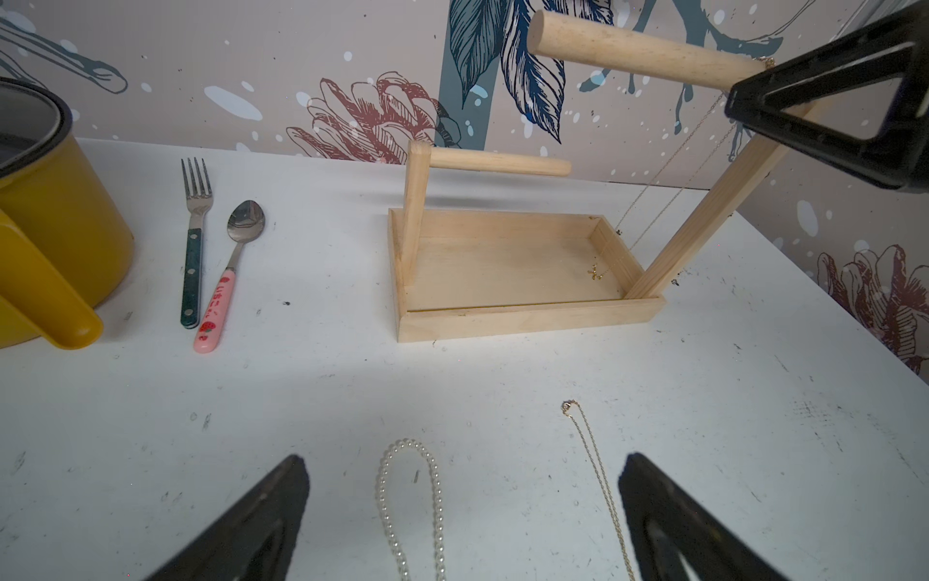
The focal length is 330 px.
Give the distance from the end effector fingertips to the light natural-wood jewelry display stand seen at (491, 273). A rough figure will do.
0.31m in a straight line.
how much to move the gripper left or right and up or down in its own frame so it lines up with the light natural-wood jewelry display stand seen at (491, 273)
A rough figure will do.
Go 0.04m right and 0.08m down.
